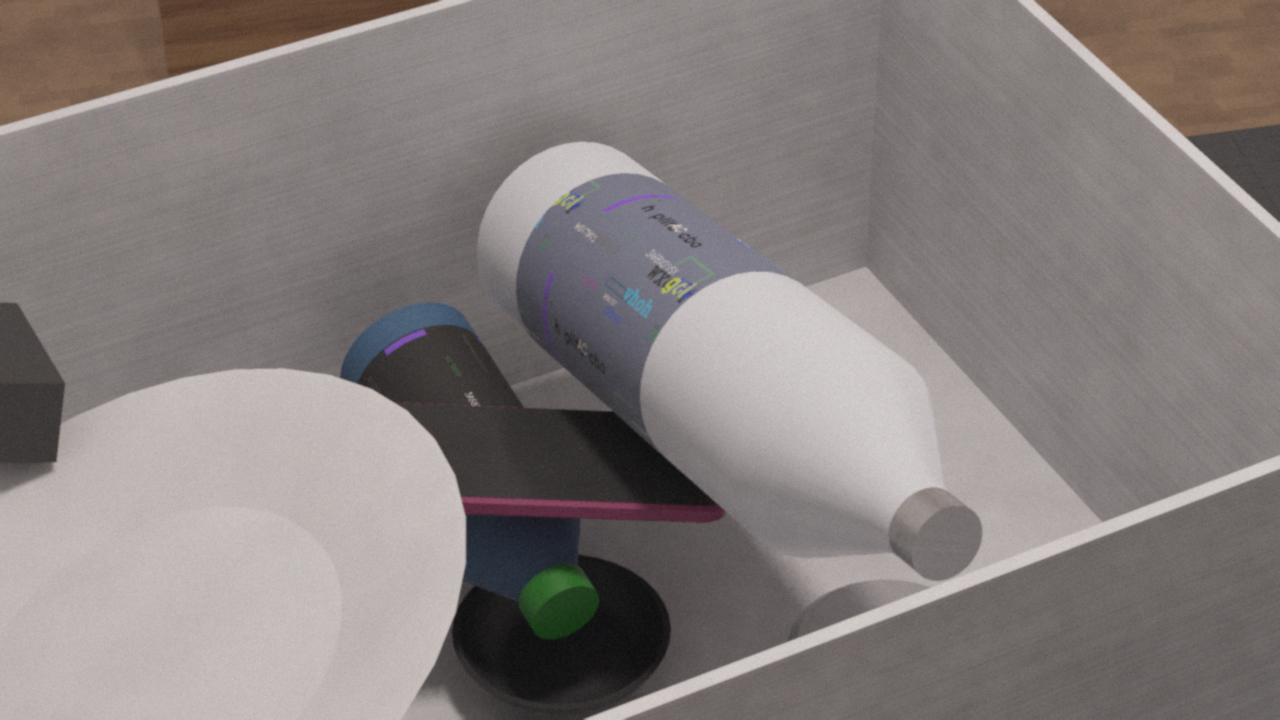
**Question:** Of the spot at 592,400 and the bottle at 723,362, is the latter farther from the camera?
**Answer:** No

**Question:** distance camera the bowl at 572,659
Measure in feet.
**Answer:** 4.3 ft or so.

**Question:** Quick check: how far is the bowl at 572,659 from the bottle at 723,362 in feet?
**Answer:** Roughly 0.6 ft in a straight line.

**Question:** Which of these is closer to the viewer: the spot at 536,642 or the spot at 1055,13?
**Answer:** The spot at 536,642 is closest.

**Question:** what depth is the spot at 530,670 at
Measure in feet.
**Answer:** Close to 4.3 ft.

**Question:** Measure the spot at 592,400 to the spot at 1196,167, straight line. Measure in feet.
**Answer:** 1.1 ft

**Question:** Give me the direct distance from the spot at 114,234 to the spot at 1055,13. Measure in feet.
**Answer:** 6.7 ft or so.

